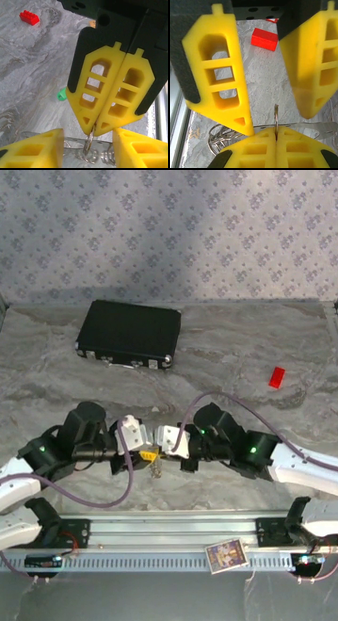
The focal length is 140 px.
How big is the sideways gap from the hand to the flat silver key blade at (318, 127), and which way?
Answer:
right: 0.083 m
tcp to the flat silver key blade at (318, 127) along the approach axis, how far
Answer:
0.139 m
